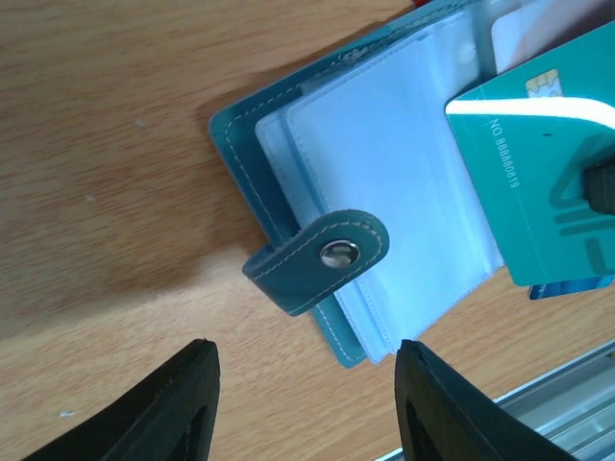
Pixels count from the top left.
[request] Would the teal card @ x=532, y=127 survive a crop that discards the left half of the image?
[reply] Yes.
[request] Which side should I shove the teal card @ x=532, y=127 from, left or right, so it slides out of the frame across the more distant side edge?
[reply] Right.
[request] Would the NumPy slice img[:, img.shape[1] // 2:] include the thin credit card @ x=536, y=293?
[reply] Yes.
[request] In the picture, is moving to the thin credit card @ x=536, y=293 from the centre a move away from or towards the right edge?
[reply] Towards.
